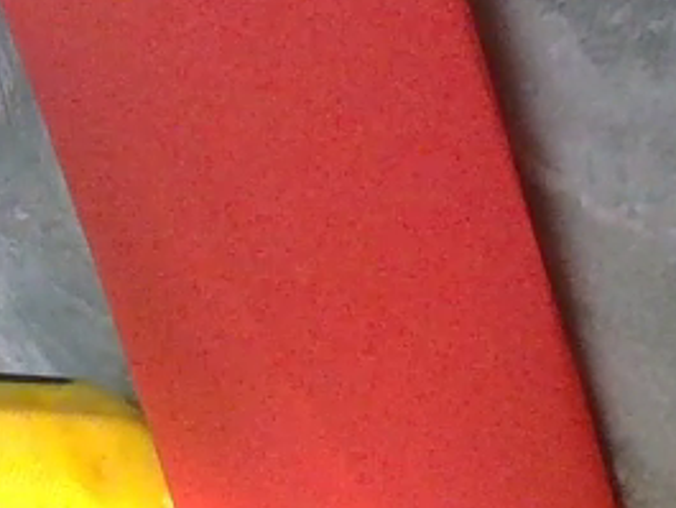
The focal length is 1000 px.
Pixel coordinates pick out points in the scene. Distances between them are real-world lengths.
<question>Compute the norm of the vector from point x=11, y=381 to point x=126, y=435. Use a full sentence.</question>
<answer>The direct distance between point x=11, y=381 and point x=126, y=435 works out to 3.9 cm.</answer>
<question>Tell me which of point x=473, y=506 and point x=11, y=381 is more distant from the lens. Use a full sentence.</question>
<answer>Ranking point x=473, y=506 and point x=11, y=381 by depth, the farther comes out as point x=11, y=381.</answer>
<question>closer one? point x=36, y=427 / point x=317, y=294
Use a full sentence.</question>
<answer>Between point x=317, y=294 and point x=36, y=427, the nearer to the camera turns out to be point x=317, y=294.</answer>
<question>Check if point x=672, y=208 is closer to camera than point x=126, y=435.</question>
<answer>Yes.</answer>
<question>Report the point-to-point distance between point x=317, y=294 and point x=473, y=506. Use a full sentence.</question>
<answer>The Euclidean distance from point x=317, y=294 to point x=473, y=506 measures 2.9 cm.</answer>
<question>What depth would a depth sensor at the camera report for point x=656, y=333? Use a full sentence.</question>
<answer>The range from the camera to point x=656, y=333 is 6.9 cm.</answer>
